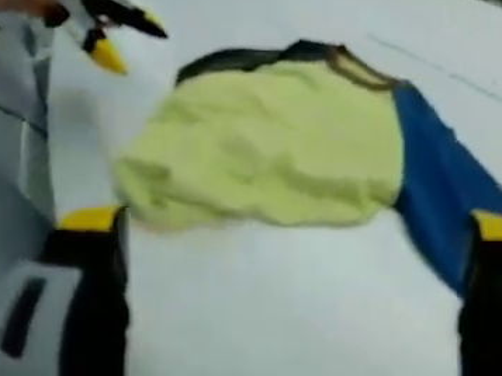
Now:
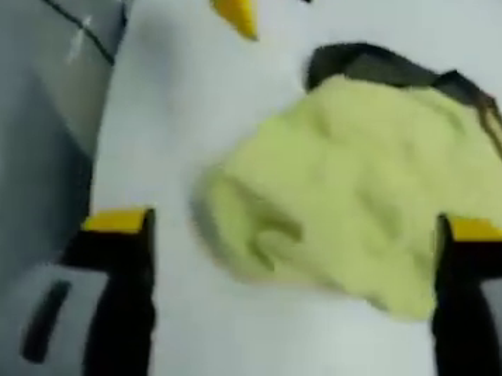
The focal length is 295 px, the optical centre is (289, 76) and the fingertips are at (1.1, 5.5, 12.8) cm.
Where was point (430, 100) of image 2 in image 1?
[276, 68]
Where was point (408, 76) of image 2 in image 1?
[255, 59]
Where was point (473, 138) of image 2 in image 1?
[326, 81]
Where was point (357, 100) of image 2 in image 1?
[207, 89]
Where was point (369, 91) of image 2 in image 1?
[215, 81]
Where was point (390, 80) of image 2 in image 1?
[237, 67]
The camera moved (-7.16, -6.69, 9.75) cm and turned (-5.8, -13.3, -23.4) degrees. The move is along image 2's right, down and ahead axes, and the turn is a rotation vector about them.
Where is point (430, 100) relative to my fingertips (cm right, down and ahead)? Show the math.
Same point in image 1: (276, 68)
Lens distortion: too large to triangulate
Estimated depth ≈ 32.5 cm
Right of the camera ≈ 16.9 cm
Down from the camera ≈ 2.8 cm
Offset = (right, down, depth) - fingertips = (16.9, 2.8, 32.5) - (1.1, 5.5, 12.8) = (15.8, -2.7, 19.7) cm
Between the fingers? no
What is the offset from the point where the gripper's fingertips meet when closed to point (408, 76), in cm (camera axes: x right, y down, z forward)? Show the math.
Same point in image 1: (255, 59)
Lens distortion: too large to triangulate
Estimated depth ≈ 35.1 cm
Right of the camera ≈ 14.9 cm
Down from the camera ≈ 0.0 cm
Offset = (right, down, depth) - fingertips = (14.9, 0.0, 35.1) - (1.1, 5.5, 12.8) = (13.8, -5.5, 22.3) cm
Between the fingers? no
